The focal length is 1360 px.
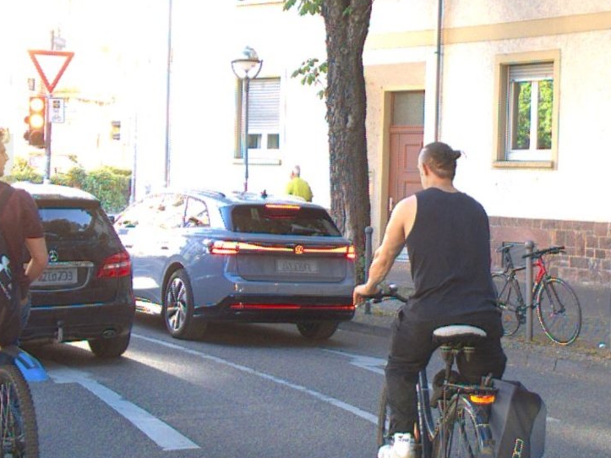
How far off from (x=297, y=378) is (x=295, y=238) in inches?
112

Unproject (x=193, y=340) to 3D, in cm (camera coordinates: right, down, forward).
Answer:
(-115, 110, 1432)

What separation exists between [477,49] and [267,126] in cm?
566

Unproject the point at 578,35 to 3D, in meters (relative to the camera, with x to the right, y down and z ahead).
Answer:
(4.27, -2.90, 21.04)

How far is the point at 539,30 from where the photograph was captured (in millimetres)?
21690

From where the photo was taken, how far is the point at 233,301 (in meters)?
13.8

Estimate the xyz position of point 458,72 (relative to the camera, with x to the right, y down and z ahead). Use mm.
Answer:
(2620, -2554, 23197)

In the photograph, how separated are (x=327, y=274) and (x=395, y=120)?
11.7 metres

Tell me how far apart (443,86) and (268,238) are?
33.6 feet

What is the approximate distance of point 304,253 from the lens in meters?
14.1

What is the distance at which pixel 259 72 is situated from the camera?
1060 inches

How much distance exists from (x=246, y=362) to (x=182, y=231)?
8.56 ft

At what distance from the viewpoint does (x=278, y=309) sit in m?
13.8

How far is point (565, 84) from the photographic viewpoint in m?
21.2

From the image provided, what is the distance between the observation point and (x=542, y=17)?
21684mm

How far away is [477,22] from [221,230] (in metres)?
10.1

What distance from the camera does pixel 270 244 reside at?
13.8 metres

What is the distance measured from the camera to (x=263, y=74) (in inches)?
1058
